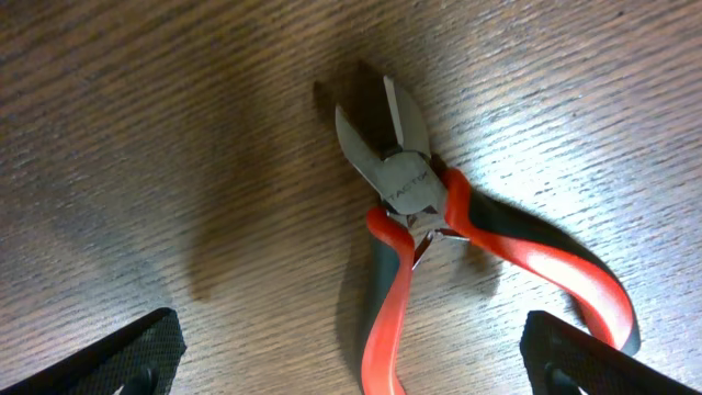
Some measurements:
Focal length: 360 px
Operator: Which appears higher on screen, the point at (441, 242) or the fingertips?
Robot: the point at (441, 242)
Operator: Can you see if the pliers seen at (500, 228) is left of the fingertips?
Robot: no
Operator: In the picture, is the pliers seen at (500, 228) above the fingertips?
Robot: yes
